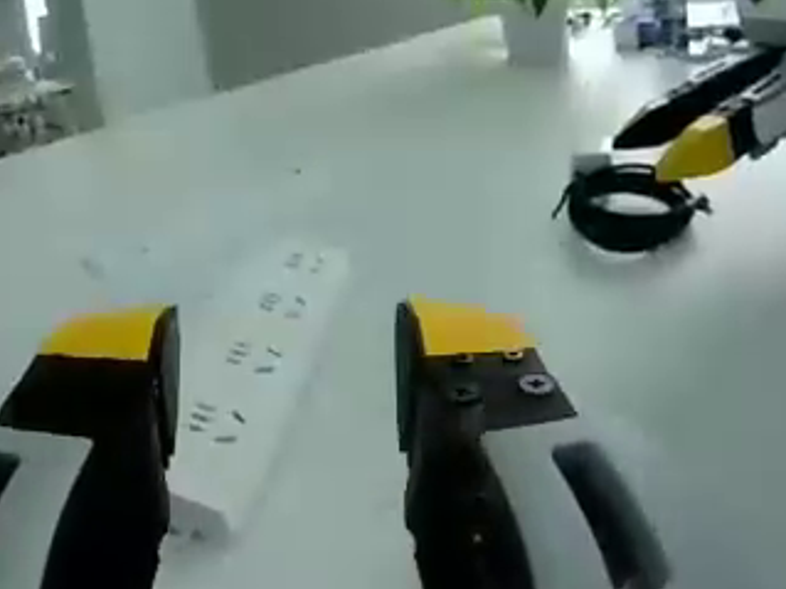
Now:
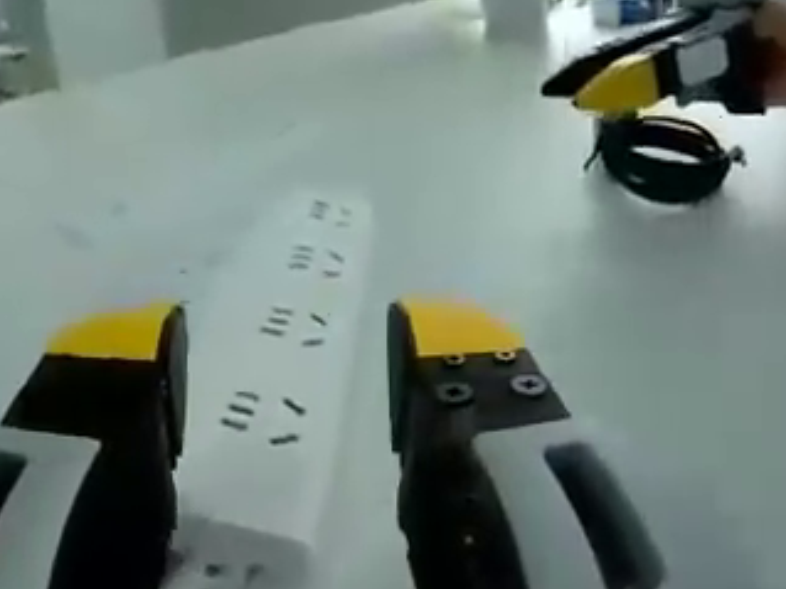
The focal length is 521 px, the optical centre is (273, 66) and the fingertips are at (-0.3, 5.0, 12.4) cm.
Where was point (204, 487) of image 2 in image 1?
[197, 492]
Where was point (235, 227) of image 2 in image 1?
[239, 266]
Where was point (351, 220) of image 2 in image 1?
[324, 268]
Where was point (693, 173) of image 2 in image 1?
[657, 223]
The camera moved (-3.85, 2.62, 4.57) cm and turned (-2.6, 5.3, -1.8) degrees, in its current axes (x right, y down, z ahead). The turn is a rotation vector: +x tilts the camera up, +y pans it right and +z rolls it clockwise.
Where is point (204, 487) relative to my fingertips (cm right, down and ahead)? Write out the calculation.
Same point in image 1: (197, 492)
Lens distortion: too large to triangulate
Estimated depth: about 12.1 cm
Right of the camera: about -2.1 cm
Down from the camera: about 13.0 cm
Offset = (right, down, depth) - fingertips = (-2.1, 13.0, 12.1) - (-0.3, 5.0, 12.4) = (-1.8, 8.0, -0.3) cm
Is that point where the fingertips would close? no
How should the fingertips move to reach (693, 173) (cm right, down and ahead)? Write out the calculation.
Same point in image 1: (657, 223)
Lens distortion: too large to triangulate
Estimated depth: about 22.3 cm
Right of the camera: about 24.3 cm
Down from the camera: about 6.2 cm
Offset = (right, down, depth) - fingertips = (24.3, 6.2, 22.3) - (-0.3, 5.0, 12.4) = (24.6, 1.2, 9.9) cm
Is that point where the fingertips would close? no
